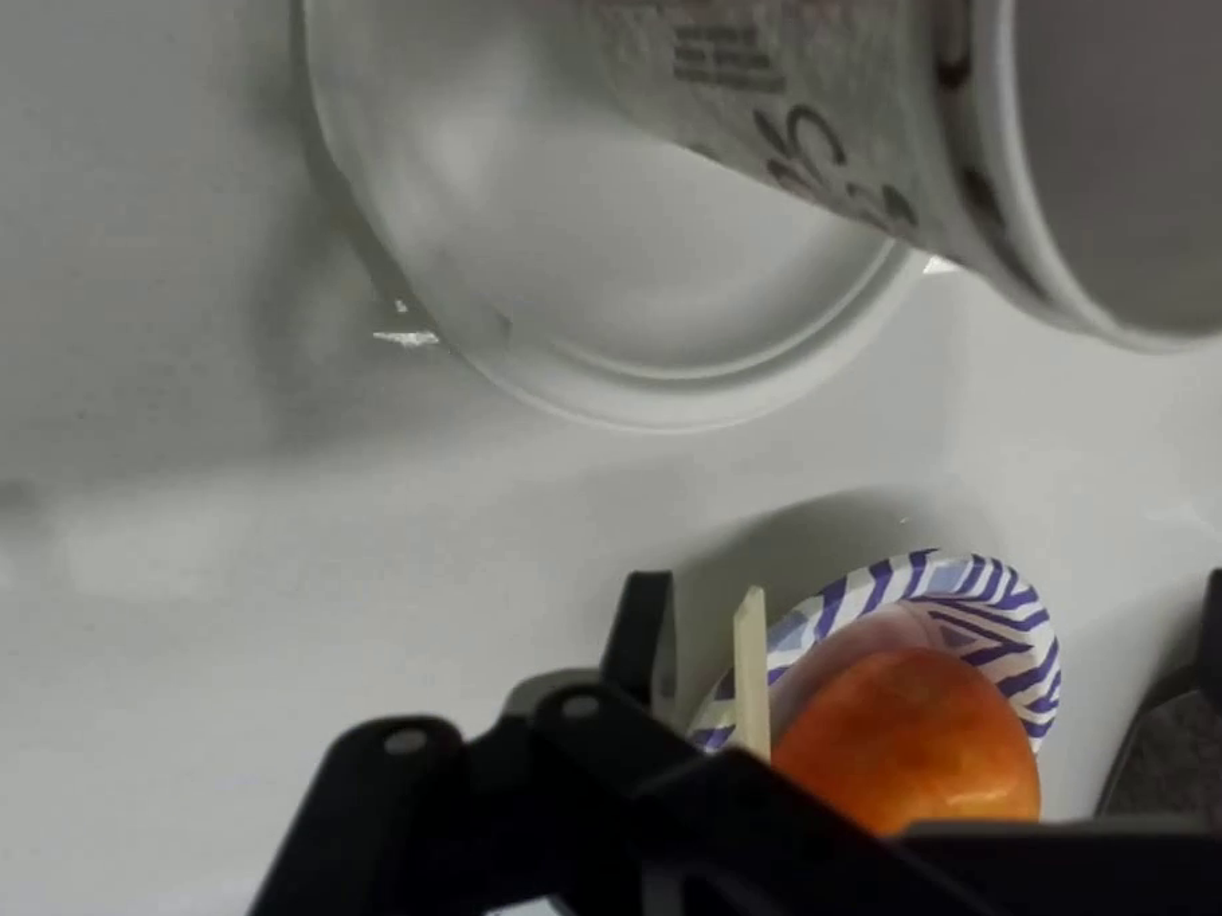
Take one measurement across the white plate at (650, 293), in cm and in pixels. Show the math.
Actual size ≈ 5.7 cm
Opposite edges: (459, 350), (625, 120)
Size in the image = √((625 - 459)² + (350 - 120)²) = 284 px
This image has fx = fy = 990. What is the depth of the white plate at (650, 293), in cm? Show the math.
Depth = focal length × actual size / size in the image = 990 × 5.7 / 284 = 19.9 cm
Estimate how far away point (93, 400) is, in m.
0.17
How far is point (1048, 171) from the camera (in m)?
0.16
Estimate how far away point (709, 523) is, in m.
0.25
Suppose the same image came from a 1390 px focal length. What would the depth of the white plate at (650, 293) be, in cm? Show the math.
Depth = focal length × actual size / size in the image = 1390 × 5.7 / 284 = 27.9 cm
